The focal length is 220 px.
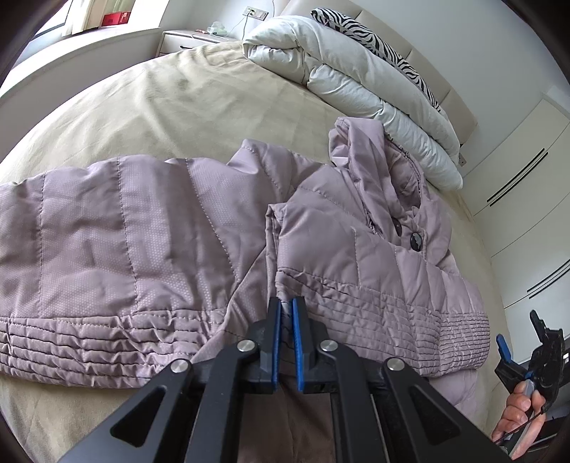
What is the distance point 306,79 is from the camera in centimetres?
54.9

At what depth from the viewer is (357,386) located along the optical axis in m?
0.053

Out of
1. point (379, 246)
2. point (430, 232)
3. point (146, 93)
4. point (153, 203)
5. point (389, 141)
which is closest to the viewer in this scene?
point (153, 203)

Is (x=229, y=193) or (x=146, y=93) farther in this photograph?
(x=146, y=93)

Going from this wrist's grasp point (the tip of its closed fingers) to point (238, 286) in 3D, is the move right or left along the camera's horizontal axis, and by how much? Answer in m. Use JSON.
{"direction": "left", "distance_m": 0.028}

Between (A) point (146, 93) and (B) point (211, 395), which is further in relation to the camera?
(A) point (146, 93)

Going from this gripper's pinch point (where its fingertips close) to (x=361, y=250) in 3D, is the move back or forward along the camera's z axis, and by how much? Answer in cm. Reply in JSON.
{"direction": "forward", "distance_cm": 3.2}

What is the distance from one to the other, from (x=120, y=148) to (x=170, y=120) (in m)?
0.077

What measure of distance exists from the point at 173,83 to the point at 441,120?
84.2cm

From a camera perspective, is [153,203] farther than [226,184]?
No

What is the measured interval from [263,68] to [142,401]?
0.730 m

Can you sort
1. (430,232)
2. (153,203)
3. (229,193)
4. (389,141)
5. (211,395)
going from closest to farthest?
(211,395), (153,203), (229,193), (430,232), (389,141)

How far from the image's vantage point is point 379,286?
0.154m

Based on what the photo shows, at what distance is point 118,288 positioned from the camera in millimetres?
94

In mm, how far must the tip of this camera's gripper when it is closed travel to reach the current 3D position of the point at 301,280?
17

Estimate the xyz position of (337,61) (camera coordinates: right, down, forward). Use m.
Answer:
(0.158, -0.565, 0.477)

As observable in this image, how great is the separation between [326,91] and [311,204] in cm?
60.0

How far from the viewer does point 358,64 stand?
47.0 centimetres

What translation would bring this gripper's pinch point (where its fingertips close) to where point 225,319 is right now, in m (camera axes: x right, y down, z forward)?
(-0.031, 0.003, -0.025)

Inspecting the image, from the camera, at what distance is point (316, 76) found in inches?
20.75

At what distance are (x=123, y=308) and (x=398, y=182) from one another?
16.37 inches

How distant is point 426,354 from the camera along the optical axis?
152 mm

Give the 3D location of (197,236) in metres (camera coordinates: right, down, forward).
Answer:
(-0.055, -0.006, 0.130)

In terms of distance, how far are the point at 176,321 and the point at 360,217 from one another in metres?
0.197

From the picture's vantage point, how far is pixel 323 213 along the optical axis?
0.164 m

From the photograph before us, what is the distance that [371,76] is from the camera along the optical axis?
0.493 metres

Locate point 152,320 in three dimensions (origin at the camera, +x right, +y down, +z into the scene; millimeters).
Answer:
(-69, 38, 93)
